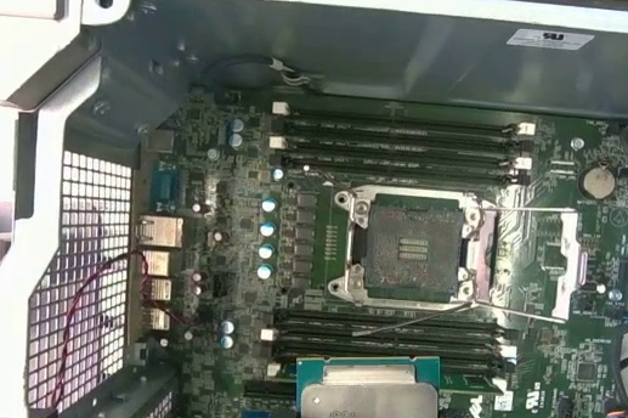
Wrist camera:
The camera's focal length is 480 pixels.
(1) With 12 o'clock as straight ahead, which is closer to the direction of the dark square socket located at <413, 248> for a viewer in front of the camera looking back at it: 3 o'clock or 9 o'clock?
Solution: 9 o'clock
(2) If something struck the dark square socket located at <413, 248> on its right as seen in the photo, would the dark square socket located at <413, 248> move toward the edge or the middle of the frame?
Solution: the middle
